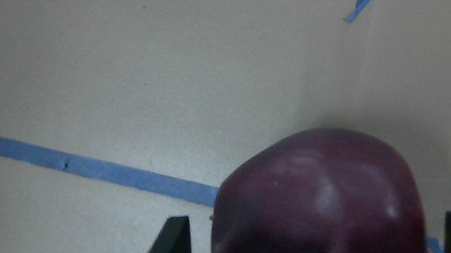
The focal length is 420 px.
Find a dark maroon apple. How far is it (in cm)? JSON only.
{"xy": [319, 212], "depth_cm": 15.2}
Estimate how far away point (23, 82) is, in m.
0.227
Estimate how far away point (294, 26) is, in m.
0.211
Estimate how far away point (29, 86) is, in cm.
22.6
